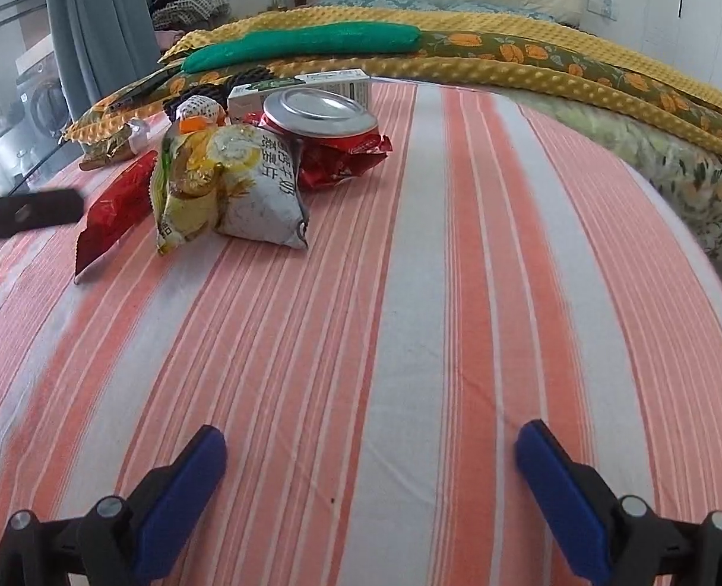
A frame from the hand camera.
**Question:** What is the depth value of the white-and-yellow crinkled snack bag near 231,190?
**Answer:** 15.2 cm

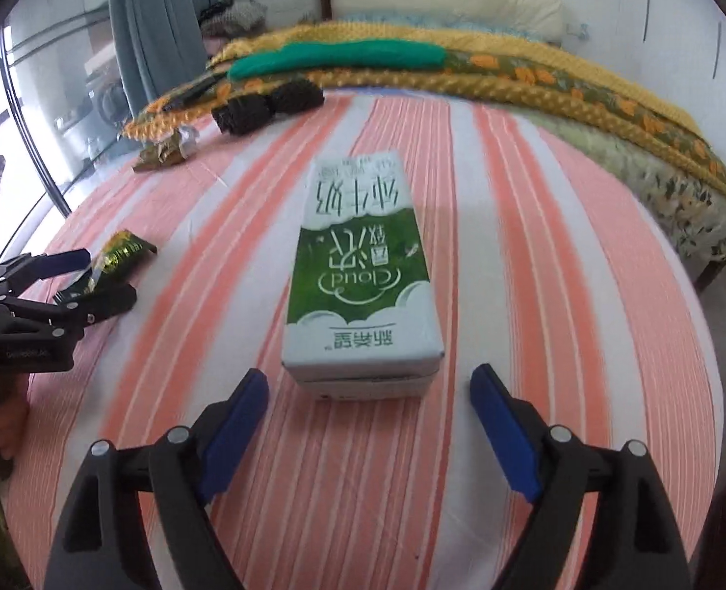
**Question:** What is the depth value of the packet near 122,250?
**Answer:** 15.3 cm

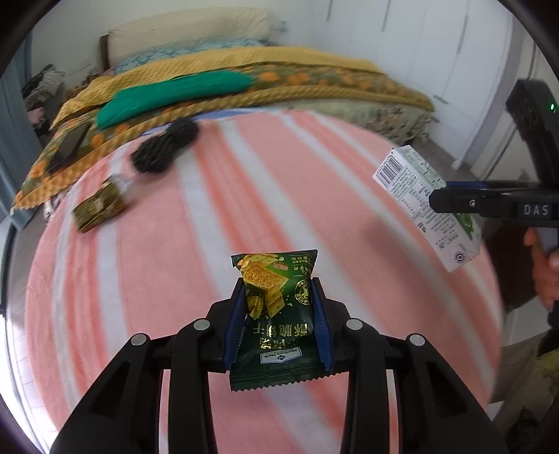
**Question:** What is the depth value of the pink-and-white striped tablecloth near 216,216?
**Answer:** 21.1 cm

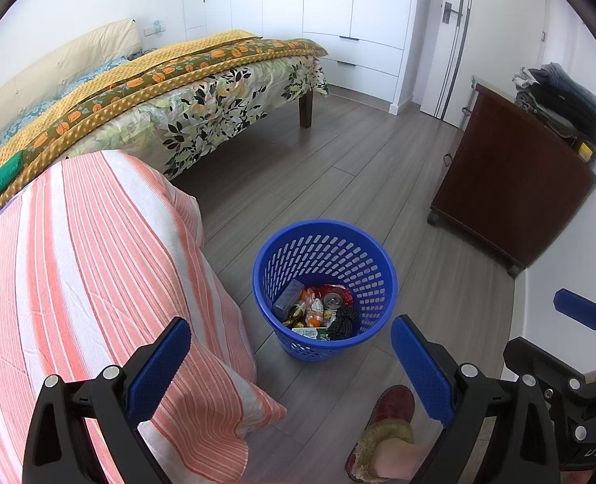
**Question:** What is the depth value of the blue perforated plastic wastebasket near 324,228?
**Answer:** 50.0 cm

